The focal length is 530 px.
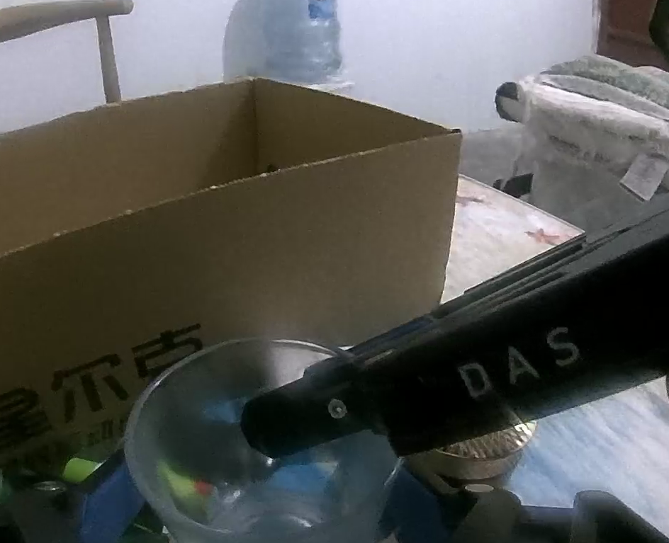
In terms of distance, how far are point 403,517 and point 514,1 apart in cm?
248.5

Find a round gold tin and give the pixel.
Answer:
(482,449)

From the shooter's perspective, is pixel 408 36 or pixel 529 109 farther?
pixel 408 36

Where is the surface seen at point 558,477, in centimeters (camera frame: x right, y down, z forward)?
(11.4, 9.7, 23.2)

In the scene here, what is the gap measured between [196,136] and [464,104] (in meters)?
1.999

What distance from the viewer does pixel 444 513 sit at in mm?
100

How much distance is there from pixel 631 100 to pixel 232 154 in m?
0.539

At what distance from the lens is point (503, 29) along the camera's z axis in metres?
2.111

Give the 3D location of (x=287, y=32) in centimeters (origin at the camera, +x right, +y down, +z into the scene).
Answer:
(-12.4, -74.8, 152.6)

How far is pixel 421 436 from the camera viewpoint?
105 mm

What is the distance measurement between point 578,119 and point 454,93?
5.200 feet

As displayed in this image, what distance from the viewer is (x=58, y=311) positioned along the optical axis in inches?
6.88

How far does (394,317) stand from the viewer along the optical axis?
0.297m

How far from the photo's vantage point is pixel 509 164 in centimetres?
198.0

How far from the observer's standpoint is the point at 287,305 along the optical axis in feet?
0.802

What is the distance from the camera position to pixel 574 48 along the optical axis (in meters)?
2.400

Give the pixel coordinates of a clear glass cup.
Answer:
(263, 527)

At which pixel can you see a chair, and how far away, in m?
(7,32), 0.715 m

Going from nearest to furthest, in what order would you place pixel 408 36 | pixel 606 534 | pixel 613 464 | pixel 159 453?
pixel 606 534 → pixel 159 453 → pixel 613 464 → pixel 408 36

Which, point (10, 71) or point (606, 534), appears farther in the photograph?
point (10, 71)

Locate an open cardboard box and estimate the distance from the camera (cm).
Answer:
(121, 266), 18.4 cm
